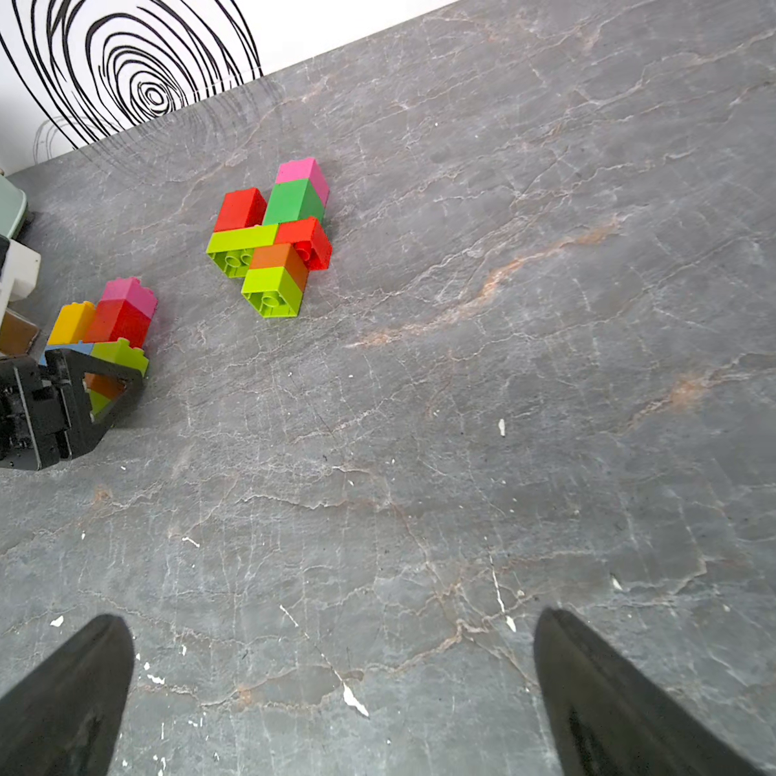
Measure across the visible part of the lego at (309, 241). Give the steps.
Physical size ~ 3.9 cm
Edge pixels: (287, 223), (330, 258)
Size in the image = sqrt((330 - 287)**2 + (258 - 223)**2) = 55 px
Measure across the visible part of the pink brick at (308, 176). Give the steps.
Physical size ~ 3.9 cm
Edge pixels: (282, 164), (328, 186)
Size in the image = sqrt((328 - 282)**2 + (186 - 164)**2) = 51 px
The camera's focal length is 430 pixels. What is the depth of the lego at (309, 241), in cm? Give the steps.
Distance from the camera = focal length * physical size / size in the image = 430 * 3.9 / 55 = 30.5 cm
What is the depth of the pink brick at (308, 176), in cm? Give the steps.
Distance from the camera = focal length * physical size / size in the image = 430 * 3.9 / 51 = 32.9 cm
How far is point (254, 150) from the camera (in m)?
0.430
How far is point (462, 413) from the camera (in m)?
0.249
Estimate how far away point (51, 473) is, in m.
0.367
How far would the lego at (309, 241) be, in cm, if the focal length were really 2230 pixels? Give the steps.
Distance from the camera = focal length * physical size / size in the image = 2230 * 3.9 / 55 = 158.1 cm
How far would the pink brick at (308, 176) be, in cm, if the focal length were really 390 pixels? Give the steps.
Distance from the camera = focal length * physical size / size in the image = 390 * 3.9 / 51 = 29.8 cm
